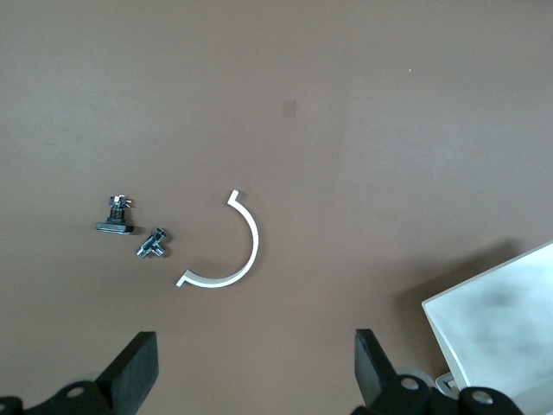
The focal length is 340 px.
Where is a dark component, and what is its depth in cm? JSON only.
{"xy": [114, 225], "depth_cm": 57.1}
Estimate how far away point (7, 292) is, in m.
0.601
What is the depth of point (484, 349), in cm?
56.3
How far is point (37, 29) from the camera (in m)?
0.550
